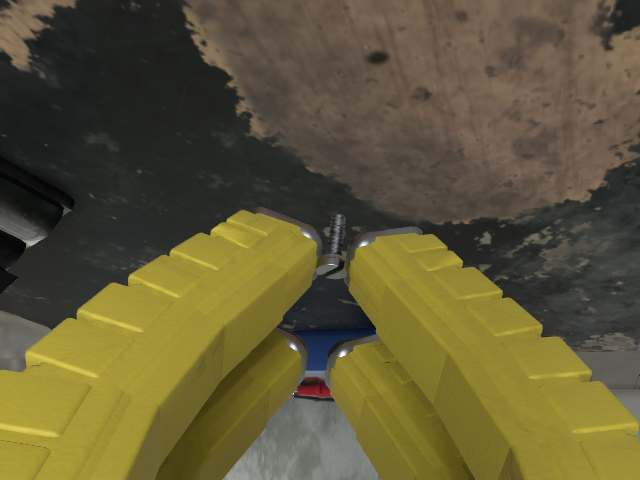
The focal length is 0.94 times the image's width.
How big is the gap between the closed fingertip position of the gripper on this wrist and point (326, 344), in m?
0.27

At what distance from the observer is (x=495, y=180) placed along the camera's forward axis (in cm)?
24.0

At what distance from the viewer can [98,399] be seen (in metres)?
0.08

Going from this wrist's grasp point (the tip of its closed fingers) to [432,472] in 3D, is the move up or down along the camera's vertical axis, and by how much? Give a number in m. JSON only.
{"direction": "down", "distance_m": 0.029}

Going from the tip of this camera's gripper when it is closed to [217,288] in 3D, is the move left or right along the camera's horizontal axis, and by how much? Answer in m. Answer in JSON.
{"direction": "left", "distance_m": 0.019}

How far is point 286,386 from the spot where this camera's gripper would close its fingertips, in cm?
2.1

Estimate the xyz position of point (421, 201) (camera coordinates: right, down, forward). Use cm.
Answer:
(4.3, -1.6, 25.9)

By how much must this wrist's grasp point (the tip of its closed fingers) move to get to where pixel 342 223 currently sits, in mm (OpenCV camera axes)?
(4, -20, -7)

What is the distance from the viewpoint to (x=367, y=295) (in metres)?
0.13

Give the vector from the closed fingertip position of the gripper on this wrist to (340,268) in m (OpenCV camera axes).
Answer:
(0.003, -0.010, -0.012)

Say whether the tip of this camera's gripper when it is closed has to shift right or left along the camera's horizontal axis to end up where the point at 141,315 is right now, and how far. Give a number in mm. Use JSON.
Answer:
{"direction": "left", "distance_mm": 30}

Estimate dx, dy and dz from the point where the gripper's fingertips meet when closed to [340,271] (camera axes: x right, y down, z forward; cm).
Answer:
(0.3, -0.9, -1.2)

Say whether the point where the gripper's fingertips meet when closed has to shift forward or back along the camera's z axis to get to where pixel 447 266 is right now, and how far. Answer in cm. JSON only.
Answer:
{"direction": "back", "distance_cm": 2.1}

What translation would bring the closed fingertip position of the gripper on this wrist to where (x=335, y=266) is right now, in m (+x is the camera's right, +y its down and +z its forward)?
(0.002, -0.010, -0.014)

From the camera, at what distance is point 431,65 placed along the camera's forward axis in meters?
0.19

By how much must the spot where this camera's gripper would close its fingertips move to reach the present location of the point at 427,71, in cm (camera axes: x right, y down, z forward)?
(3.3, -6.9, 4.4)

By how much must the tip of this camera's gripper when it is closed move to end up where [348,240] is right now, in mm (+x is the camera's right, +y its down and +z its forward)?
(13, -16, 150)

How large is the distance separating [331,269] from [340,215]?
14mm
